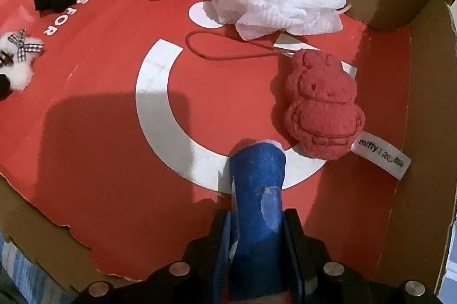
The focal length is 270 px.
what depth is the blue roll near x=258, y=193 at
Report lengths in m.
0.117
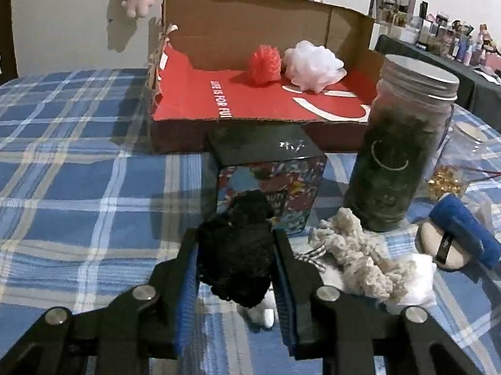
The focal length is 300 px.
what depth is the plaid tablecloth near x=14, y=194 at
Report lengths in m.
0.200
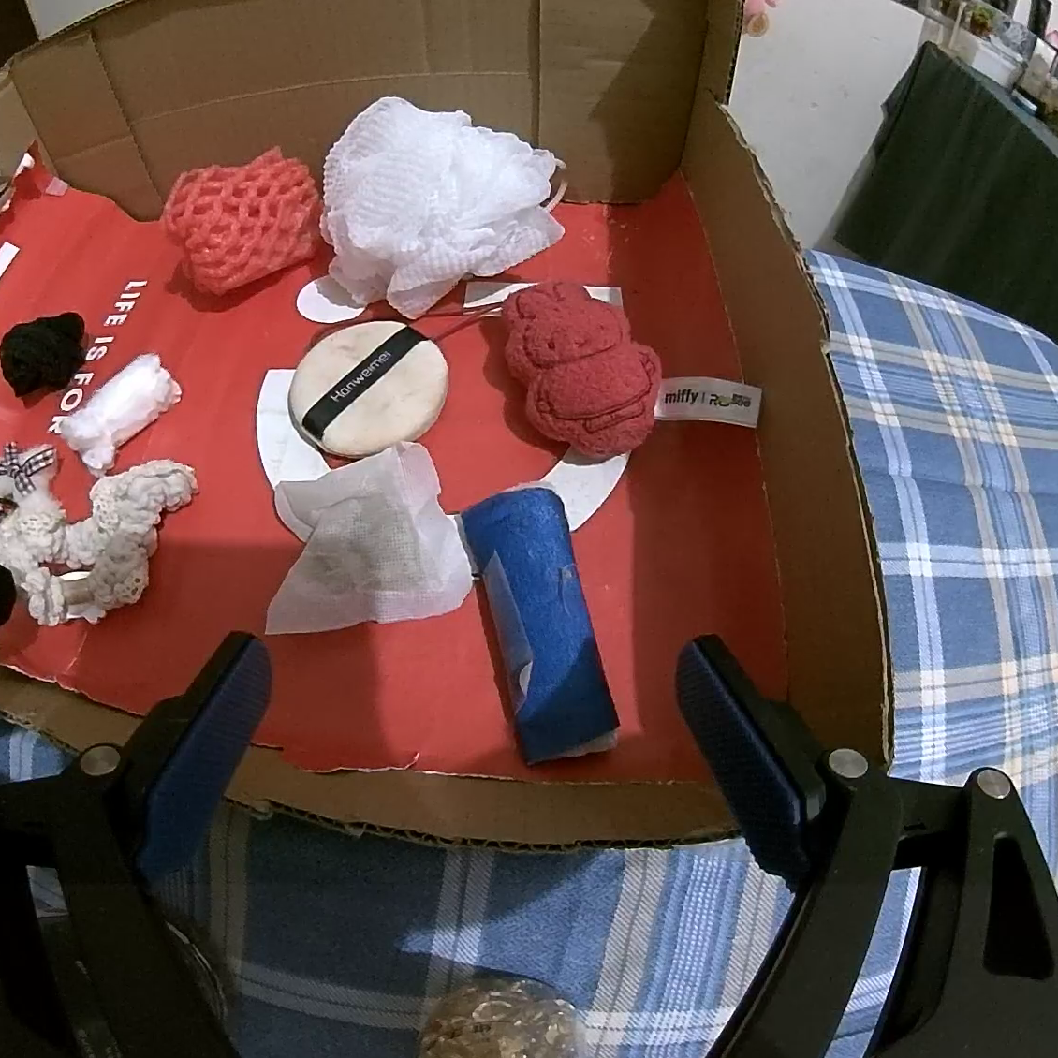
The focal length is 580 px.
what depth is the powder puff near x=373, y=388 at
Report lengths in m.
0.191
